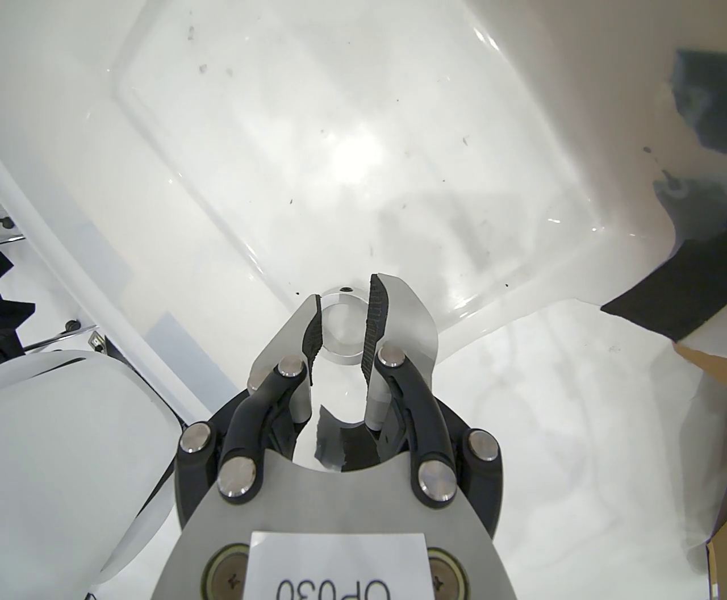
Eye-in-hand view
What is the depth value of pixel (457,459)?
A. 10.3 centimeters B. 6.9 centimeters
B. 6.9 centimeters
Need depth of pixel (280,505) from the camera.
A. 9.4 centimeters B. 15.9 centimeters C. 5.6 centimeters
C. 5.6 centimeters
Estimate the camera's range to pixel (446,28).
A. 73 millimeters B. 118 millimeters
B. 118 millimeters
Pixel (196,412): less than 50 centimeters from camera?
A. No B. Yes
B. Yes
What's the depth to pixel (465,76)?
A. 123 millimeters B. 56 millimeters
A. 123 millimeters
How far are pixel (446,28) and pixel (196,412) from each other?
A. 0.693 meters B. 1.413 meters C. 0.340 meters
C. 0.340 meters
